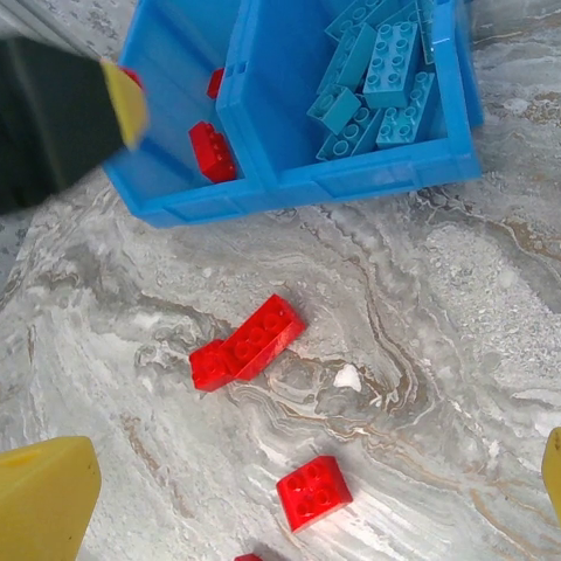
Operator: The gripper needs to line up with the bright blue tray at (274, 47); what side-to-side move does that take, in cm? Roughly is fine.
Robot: 3 centimetres left.
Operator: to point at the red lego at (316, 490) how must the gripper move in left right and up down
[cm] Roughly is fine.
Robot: 0 centimetres left and 17 centimetres down.
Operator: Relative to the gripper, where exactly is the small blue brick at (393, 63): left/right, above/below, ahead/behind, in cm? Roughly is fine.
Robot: 6 centimetres right, 7 centimetres up and 30 centimetres forward.
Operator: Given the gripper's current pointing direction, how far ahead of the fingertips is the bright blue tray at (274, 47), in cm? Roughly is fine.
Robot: Around 32 centimetres.
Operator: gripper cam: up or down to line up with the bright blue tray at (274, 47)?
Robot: Up.
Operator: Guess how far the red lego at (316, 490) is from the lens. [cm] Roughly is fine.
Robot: Around 29 centimetres.
